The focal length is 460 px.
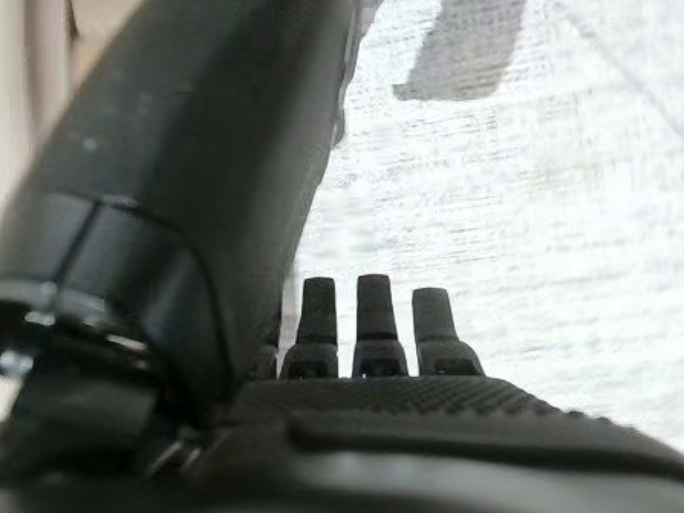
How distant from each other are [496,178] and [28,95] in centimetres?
45.7

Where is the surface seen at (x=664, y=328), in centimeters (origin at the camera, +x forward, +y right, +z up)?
(53.0, 35.2, -7.9)

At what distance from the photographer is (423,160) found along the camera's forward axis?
549 mm

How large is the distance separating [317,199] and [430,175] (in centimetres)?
13.6

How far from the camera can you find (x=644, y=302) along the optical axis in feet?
1.743

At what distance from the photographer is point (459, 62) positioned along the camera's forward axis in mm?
543

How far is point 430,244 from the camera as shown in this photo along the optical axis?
1.805 feet

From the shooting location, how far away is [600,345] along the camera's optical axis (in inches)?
21.15

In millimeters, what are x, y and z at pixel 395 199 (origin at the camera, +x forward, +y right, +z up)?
(553, 63, 67)

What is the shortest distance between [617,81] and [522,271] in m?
0.228

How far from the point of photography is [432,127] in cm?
54.7

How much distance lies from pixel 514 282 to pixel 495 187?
11.1 centimetres

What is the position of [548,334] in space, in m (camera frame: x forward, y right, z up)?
(0.542, 0.233, -0.089)

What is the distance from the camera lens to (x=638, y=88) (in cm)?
52.6

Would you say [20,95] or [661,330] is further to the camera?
[661,330]

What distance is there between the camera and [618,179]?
0.530m

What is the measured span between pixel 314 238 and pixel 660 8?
44.8 centimetres

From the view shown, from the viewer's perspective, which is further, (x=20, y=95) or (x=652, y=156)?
(x=652, y=156)

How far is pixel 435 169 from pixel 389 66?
132 millimetres

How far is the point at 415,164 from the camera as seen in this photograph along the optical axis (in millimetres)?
550

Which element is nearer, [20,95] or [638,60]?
[20,95]
